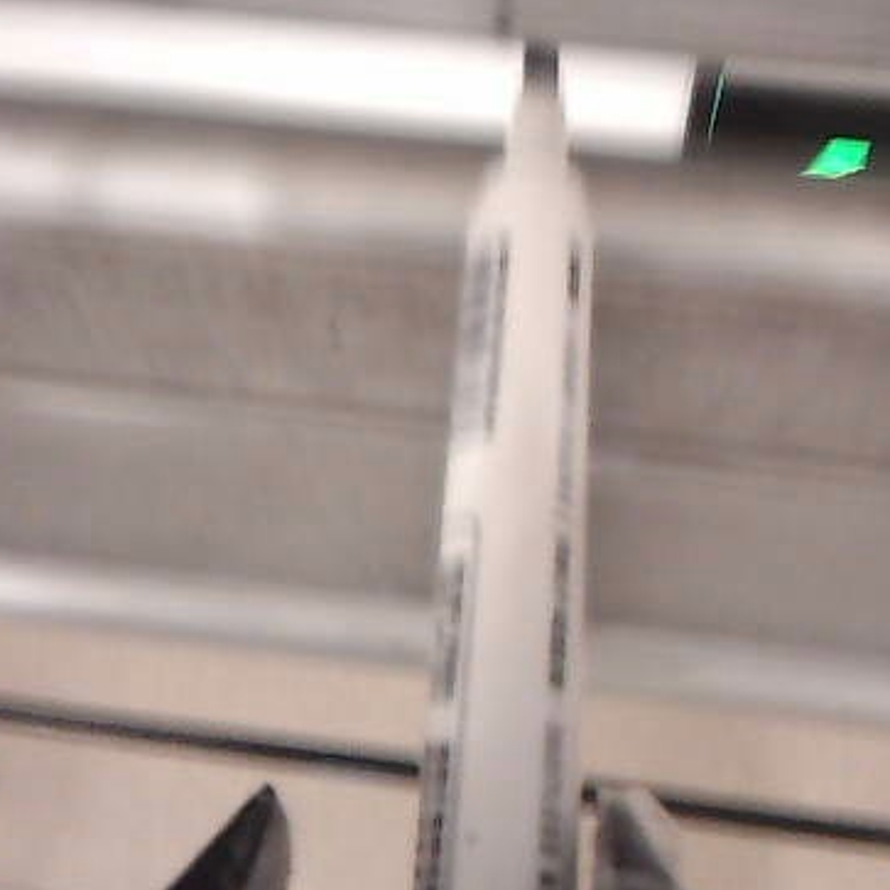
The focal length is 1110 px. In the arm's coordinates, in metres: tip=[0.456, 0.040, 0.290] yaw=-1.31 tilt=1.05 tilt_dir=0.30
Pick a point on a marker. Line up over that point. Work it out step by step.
Marker: at (511, 538)
Where the gripper would land: (432, 818)
Error right in the picture ≈ 0.007 m
Error up in the picture ≈ 0.025 m
Picture right, in the arm's axes = (cos(yaw), sin(yaw)) = (cos(-1.31), sin(-1.31)) = (0.258, -0.966)
Picture up, in the arm's axes = (-sin(yaw), cos(yaw)) = (0.966, 0.258)
Move = error right × picture right + error up × picture up = 0.007 × (0.258, -0.966) + 0.025 × (0.966, 0.258) = (0.026, 0.000) m
New position = tip + move = (0.456, 0.040) + (0.026, 0.000) = (0.482, 0.040) m
Length of the move = √(0.026² + 0.000²) = 0.026 m
Already lined up (within 0.02 m)? 0.026 ≥ 0.02, so no
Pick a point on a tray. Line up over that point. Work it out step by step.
Tray: at (106, 42)
Where the gripper would land: (432, 818)
Error right in the picture ≈ -0.048 m
Error up in the picture ≈ 0.092 m
Picture right, in the arm's axes = (cos(yaw), sin(yaw)) = (cos(-1.31), sin(-1.31)) = (0.258, -0.966)
Picture up, in the arm's axes = (-sin(yaw), cos(yaw)) = (0.966, 0.258)
Move = error right × picture right + error up × picture up = -0.048 × (0.258, -0.966) + 0.092 × (0.966, 0.258) = (0.076, 0.070) m
New position = tip + move = (0.456, 0.040) + (0.076, 0.070) = (0.532, 0.110) m
Length of the move = √(0.076² + 0.070²) = 0.103 m
Already lined up (within 0.02 m)? 0.103 ≥ 0.02, so no
